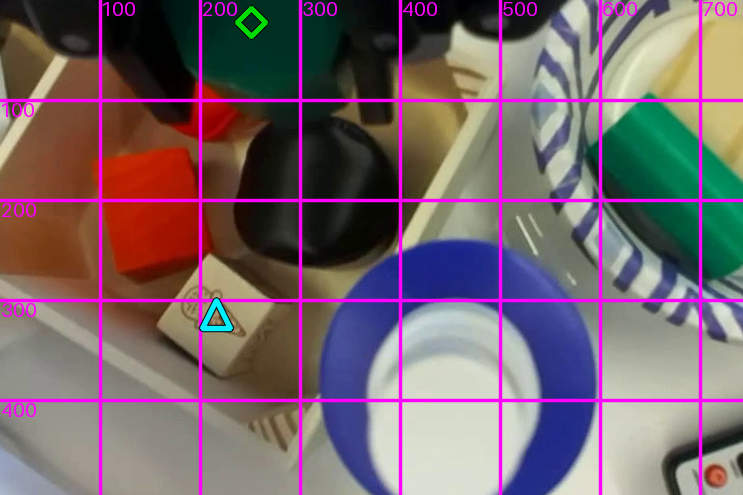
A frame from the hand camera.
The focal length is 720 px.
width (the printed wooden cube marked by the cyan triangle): 32 mm
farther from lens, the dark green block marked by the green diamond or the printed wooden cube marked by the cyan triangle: the printed wooden cube
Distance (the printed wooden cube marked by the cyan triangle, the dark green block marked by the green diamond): 136 mm
